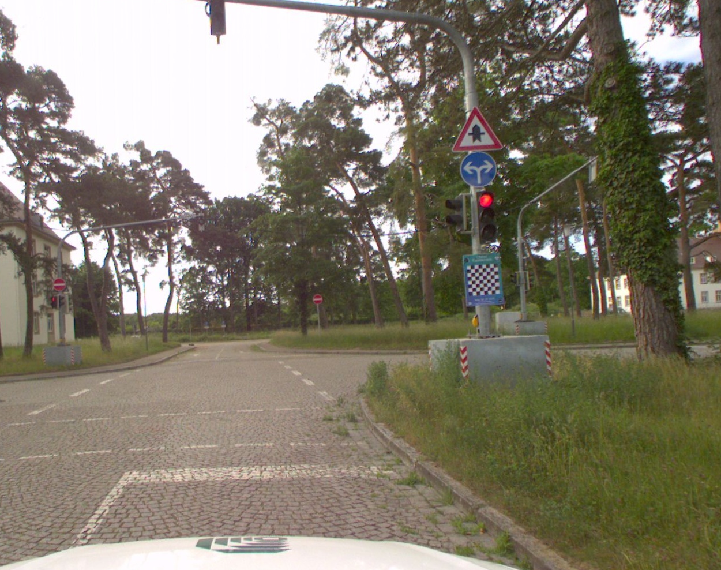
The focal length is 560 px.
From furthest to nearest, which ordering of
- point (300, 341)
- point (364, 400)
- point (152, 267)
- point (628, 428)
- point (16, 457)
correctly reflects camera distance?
point (152, 267), point (300, 341), point (364, 400), point (16, 457), point (628, 428)

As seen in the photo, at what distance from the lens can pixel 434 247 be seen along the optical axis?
31250 millimetres

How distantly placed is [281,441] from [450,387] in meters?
2.25

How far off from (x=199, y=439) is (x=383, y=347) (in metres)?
23.9

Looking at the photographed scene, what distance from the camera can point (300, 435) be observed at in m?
7.62

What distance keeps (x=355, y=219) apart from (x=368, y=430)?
110 ft

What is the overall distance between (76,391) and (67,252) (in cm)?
5247

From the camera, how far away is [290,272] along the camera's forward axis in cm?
3973

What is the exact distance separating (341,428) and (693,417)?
398cm

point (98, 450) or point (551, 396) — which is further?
point (551, 396)

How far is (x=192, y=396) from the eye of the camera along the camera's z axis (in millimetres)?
11979

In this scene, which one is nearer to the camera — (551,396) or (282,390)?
(551,396)

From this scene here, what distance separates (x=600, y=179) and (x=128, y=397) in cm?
1064

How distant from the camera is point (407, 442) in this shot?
22.2 feet

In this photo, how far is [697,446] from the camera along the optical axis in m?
5.42

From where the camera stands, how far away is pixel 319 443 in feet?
23.9

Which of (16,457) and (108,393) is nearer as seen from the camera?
(16,457)

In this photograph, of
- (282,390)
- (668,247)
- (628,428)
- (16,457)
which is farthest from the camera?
(282,390)

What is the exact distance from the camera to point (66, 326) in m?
56.8

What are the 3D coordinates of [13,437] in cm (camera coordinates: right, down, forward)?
(-560, 242, 794)

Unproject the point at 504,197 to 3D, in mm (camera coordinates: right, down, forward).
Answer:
(8751, -5496, 39959)

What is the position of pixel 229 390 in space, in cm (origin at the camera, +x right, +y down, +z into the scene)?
(-324, 253, 1319)

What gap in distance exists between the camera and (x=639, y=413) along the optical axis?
23.2ft
